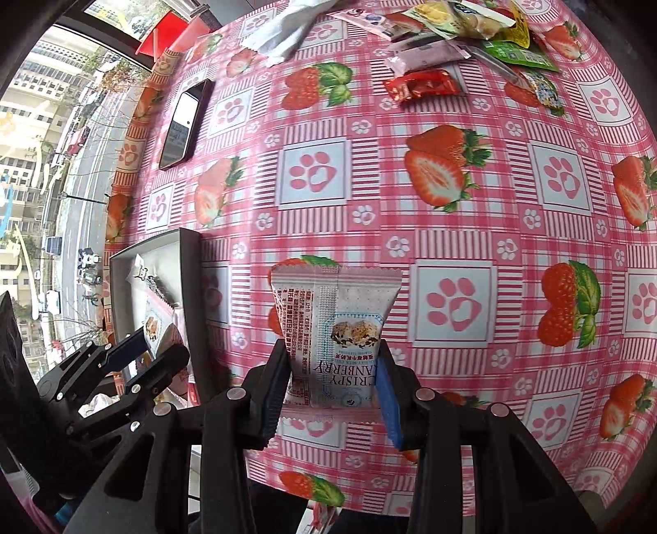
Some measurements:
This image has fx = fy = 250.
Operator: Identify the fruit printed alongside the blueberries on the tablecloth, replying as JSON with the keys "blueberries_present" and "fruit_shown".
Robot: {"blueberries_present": false, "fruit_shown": "strawberries"}
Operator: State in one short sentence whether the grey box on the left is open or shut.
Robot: The grey box is open.
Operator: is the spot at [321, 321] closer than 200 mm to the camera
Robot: yes
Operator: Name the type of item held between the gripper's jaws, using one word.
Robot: Packet
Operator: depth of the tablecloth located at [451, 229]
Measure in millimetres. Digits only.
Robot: 189
